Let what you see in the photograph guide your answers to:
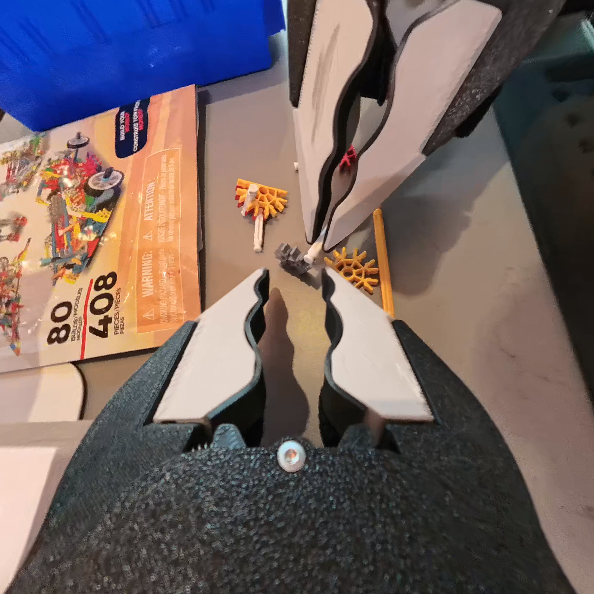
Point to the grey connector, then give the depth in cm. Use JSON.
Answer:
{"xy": [290, 257], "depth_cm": 15.6}

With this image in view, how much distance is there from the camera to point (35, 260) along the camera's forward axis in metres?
0.203

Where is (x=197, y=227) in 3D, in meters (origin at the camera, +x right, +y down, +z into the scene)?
(-0.074, -0.052, 0.186)

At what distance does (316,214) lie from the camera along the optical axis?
131mm

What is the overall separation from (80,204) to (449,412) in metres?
0.292

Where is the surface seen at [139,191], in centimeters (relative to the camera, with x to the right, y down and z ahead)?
(-12.4, -8.3, 19.6)

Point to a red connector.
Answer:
(348,157)

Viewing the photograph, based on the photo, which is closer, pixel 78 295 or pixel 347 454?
pixel 347 454

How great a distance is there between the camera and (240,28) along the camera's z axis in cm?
21.2

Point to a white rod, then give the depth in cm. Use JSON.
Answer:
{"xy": [259, 234], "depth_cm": 18.0}

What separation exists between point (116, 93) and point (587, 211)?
0.386 meters

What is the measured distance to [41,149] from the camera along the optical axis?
24.3cm

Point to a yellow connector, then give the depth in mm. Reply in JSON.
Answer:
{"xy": [353, 266], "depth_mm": 166}

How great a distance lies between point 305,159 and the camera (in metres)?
0.121

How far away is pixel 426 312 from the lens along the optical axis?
0.153 m

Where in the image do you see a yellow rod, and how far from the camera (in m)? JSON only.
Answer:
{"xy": [382, 260], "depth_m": 0.162}

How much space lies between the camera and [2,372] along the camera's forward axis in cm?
17.6

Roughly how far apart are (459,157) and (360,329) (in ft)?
0.582

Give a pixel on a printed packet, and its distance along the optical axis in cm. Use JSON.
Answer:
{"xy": [96, 225], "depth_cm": 20.1}

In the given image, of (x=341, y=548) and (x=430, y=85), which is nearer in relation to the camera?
(x=341, y=548)

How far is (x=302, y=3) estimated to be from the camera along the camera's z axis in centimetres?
9.7

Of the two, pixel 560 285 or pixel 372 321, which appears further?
pixel 560 285

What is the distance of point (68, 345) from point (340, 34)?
0.233 meters
